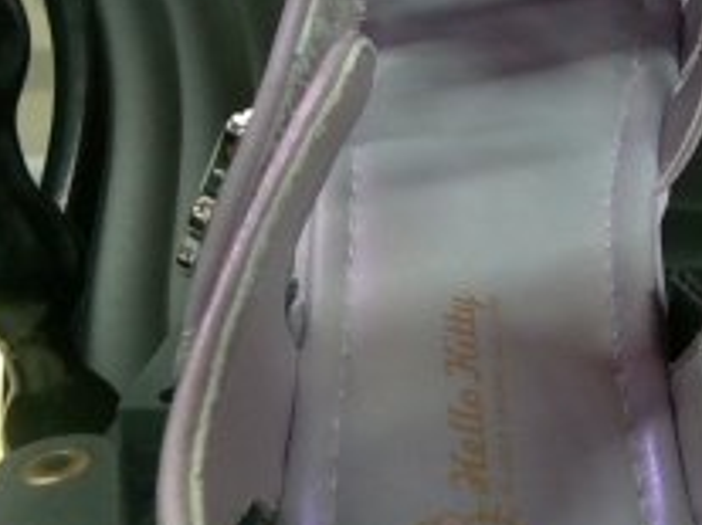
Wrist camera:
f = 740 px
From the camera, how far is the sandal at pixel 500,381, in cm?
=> approximately 8.4 cm
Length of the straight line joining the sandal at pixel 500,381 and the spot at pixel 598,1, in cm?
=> approximately 5.6 cm
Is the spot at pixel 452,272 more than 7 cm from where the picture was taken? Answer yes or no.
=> yes
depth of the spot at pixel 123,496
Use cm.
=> approximately 6.3 cm
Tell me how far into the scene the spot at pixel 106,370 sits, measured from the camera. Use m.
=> approximately 0.154 m
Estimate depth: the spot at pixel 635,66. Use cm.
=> approximately 9.9 cm
